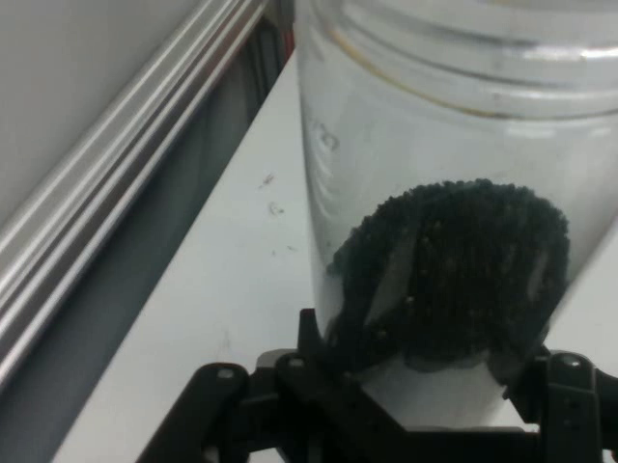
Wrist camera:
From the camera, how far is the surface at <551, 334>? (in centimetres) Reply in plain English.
Along the camera's viewing axis, the surface at <551, 334> is 35.8 cm out.

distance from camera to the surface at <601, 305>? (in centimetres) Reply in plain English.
The surface at <601, 305> lies at roughly 36.9 cm from the camera.

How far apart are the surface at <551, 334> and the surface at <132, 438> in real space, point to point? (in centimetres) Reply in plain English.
The segment joining the surface at <551, 334> and the surface at <132, 438> has a length of 25.5 cm.

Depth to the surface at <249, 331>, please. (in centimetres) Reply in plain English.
The surface at <249, 331> appears at a camera distance of 37.9 cm.

